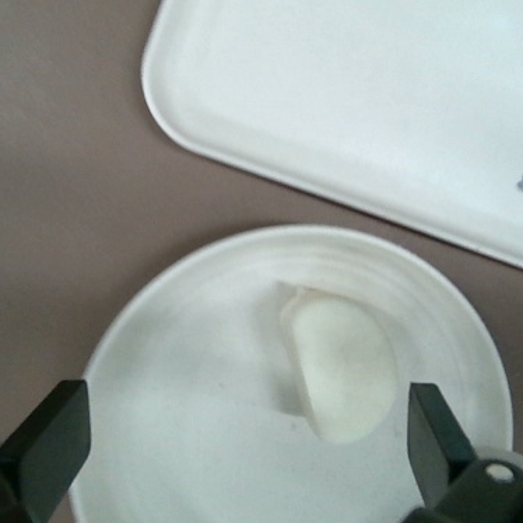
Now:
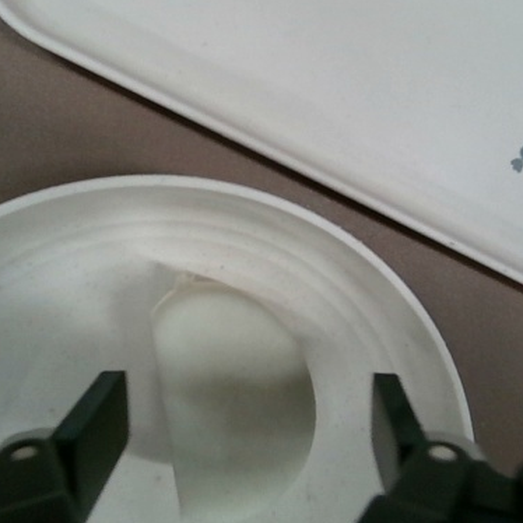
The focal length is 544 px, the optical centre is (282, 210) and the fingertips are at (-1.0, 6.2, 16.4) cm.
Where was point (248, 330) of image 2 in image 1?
[349, 320]
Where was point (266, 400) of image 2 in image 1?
[366, 363]
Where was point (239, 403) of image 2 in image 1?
[349, 366]
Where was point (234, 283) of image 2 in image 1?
[331, 289]
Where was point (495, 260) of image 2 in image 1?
[512, 256]
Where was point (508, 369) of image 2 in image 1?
out of view
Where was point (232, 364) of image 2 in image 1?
[343, 342]
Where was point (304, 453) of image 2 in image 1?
[392, 398]
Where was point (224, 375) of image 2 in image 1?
[338, 349]
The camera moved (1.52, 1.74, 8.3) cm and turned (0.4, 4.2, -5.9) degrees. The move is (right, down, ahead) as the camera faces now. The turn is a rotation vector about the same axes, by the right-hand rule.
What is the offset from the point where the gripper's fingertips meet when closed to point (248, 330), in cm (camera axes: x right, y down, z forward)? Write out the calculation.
Same point in image 1: (349, 320)
Lens distortion: small
Without the rotation = (349, 320) rotated by (-0.4, -4.2, 5.9) degrees = (297, 328)
Parallax in x = 297 − 248 = 49 px
Pixels from centre = 297 − 282 = 15 px
Depth = (focal length × move right − pixels from centre × move ahead) ÷ parallax = (544 × 1.52 − 15 × 8.3) ÷ 49 = (826.88 − 124.5) ÷ 49 = 702.38 ÷ 49 = 14.3 cm
Right of the camera = (x − centre x) × depth ÷ focal length = (248 − 282) × 14.3 ÷ 544 = -0.9 cm
Down from the camera = (y − centre y) × depth ÷ focal length = (330 − 210) × 14.3 ÷ 544 = 3.2 cm
Offset = (right, down, depth) − fingertips = (-0.9, 3.2, 14.3) − (-1.0, 6.2, 16.4) = (0.1, -3.0, -2.1) cm
Between the fingers? no
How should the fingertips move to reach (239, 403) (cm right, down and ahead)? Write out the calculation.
Same point in image 1: (349, 366)
Lens distortion: small
Without the rotation = (349, 366) rotated by (-0.4, -4.2, 5.9) degrees = (292, 373)
Parallax in x = 292 − 239 = 53 px
Pixels from centre = 292 − 282 = 10 px
Depth = (focal length × move right − pixels from centre × move ahead) ÷ parallax = (544 × 1.52 − 10 × 8.3) ÷ 53 = (826.88 − 83) ÷ 53 = 743.88 ÷ 53 = 14.0 cm
Right of the camera = (x − centre x) × depth ÷ focal length = (239 − 282) × 14.0 ÷ 544 = -1.1 cm
Down from the camera = (y − centre y) × depth ÷ focal length = (403 − 210) × 14.0 ÷ 544 = 5.0 cm
Offset = (right, down, depth) − fingertips = (-1.1, 5.0, 14.0) − (-1.0, 6.2, 16.4) = (-0.1, -1.2, -2.4) cm
Between the fingers? maybe
